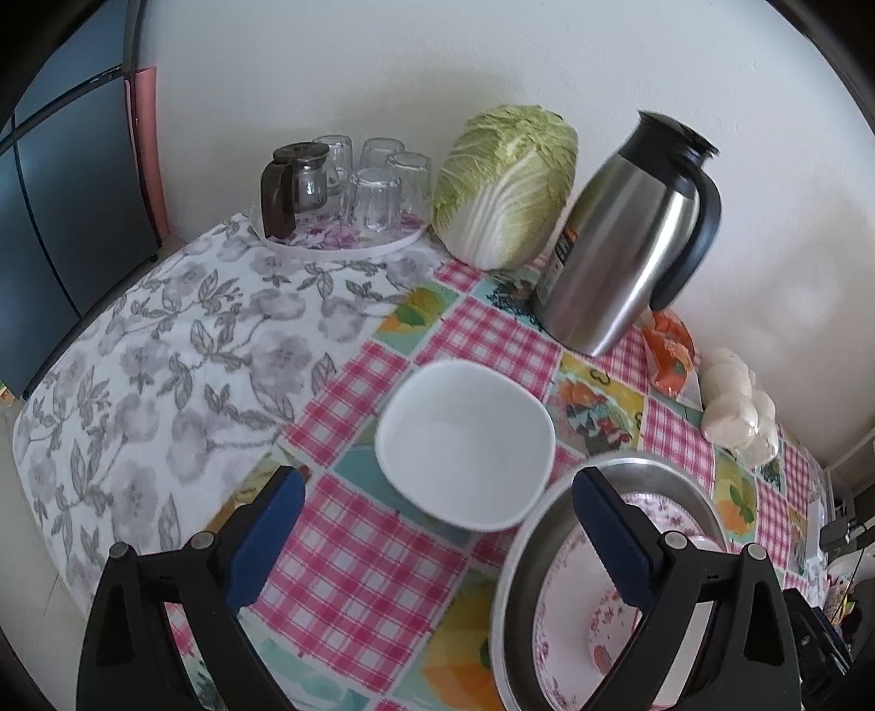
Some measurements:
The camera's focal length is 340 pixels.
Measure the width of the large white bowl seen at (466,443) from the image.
About 11.1 cm.
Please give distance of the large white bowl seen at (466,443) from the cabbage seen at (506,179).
About 25.2 cm.
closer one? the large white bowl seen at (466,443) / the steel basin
The steel basin.
